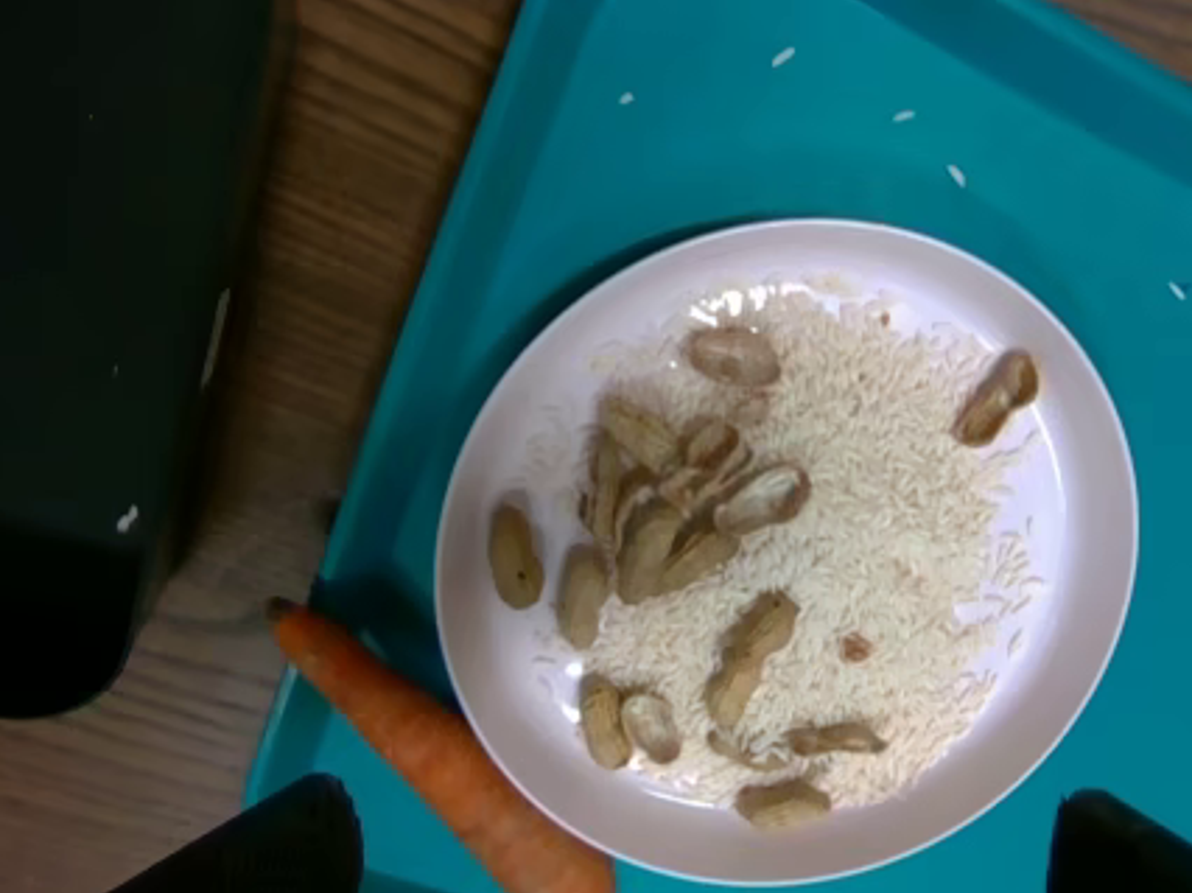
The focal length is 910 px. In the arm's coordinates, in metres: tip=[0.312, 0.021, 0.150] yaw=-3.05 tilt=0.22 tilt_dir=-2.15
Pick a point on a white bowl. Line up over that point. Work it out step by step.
White bowl: pixel (684, 838)
Where the gripper would land: (627, 479)
Offset right in the picture ≈ 0.015 m
Offset up in the picture ≈ -0.108 m
Picture right, in the arm's axes = (cos(yaw), sin(yaw)) = (cos(-3.05), sin(-3.05)) = (-0.996, -0.091)
Picture up, in the arm's axes = (-sin(yaw), cos(yaw)) = (0.091, -0.996)
Move = offset right × picture right + offset up × picture up = 0.015 × (-0.996, -0.091) + (-0.108) × (0.091, -0.996) = (-0.025, 0.106) m
Goal = tip + move = (0.312, 0.021) + (-0.025, 0.106) = (0.287, 0.127) m
Length of the move = √((-0.025)² + 0.106²) = 0.109 m
Lined up before the move (within 0.02 m)? 0.109 ≥ 0.02, so no
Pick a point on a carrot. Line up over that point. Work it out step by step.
Carrot: pixel (547, 866)
Where the gripper would land: (627, 479)
Offset right in the picture ≈ -0.024 m
Offset up in the picture ≈ -0.104 m
Picture right, in the arm's axes = (cos(yaw), sin(yaw)) = (cos(-3.05), sin(-3.05)) = (-0.996, -0.091)
Picture up, in the arm's axes = (-sin(yaw), cos(yaw)) = (0.091, -0.996)
Move = offset right × picture right + offset up × picture up = -0.024 × (-0.996, -0.091) + (-0.104) × (0.091, -0.996) = (0.014, 0.106) m
Goal = tip + move = (0.312, 0.021) + (0.014, 0.106) = (0.326, 0.127) m
Length of the move = √(0.014² + 0.106²) = 0.107 m
Lined up before the move (within 0.02 m)? 0.107 ≥ 0.02, so no
